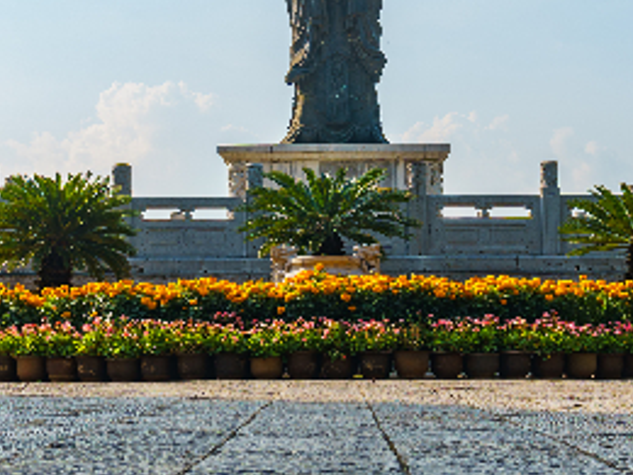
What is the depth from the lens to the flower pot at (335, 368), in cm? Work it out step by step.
Edges: (320, 366), (354, 366)
Actual size parallel to the image plane: about 34.5 cm
Size in pixels = 354 - 320 = 34 px
Focal length: about 1150 px
Distance = focal length * actual size / size in pixels = 1150 * 34.5 / 34 = 1166.9 cm
